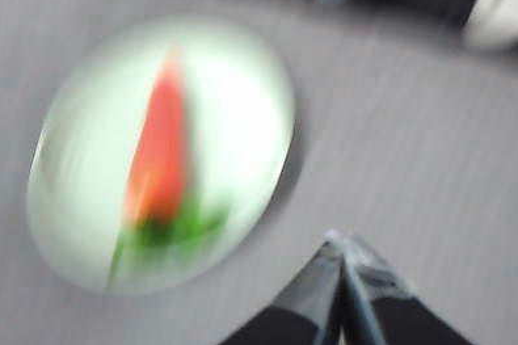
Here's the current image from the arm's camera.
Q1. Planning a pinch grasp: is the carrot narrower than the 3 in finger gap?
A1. Yes.

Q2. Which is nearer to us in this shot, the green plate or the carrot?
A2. Should be the carrot.

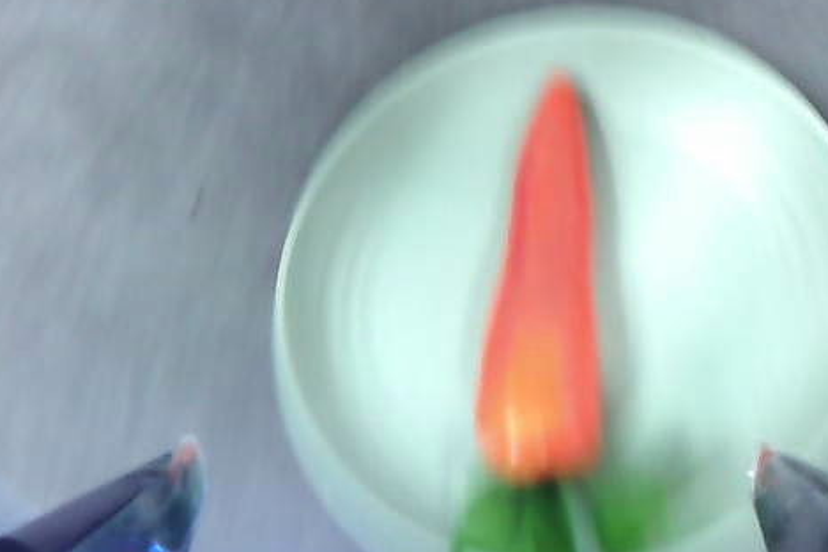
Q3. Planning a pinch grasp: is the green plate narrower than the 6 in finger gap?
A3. No.

